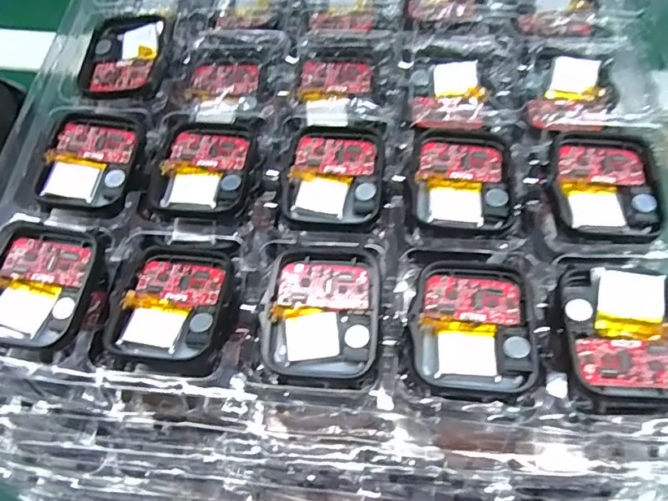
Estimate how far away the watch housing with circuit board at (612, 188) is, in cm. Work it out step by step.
Edges: (548, 189), (660, 190)
Actual span ≈ 4.0 cm
Span in the image = √((660 − 548)² + (190 − 189)²) = 112 px
Focal length ≈ 500 px
Depth = focal length × actual span / span in the image = 500 × 4.0 / 112 = 17.9 cm
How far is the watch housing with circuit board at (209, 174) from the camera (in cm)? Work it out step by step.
Edges: (158, 169), (250, 169)
Actual span ≈ 3.6 cm
Span in the image = 250 − 158 = 92 px
Depth = focal length × actual span / span in the image = 500 × 3.6 / 92 = 19.6 cm
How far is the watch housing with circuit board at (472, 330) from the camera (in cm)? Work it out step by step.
Edges: (472, 262), (472, 397)
Actual span ≈ 4.4 cm
Span in the image = 397 − 262 = 135 px
Depth = focal length × actual span / span in the image = 500 × 4.4 / 135 = 16.3 cm
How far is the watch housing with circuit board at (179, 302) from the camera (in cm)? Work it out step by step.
Edges: (109, 310), (237, 310)
Actual span ≈ 4.4 cm
Span in the image = 237 − 109 = 128 px
Depth = focal length × actual span / span in the image = 500 × 4.4 / 128 = 17.2 cm
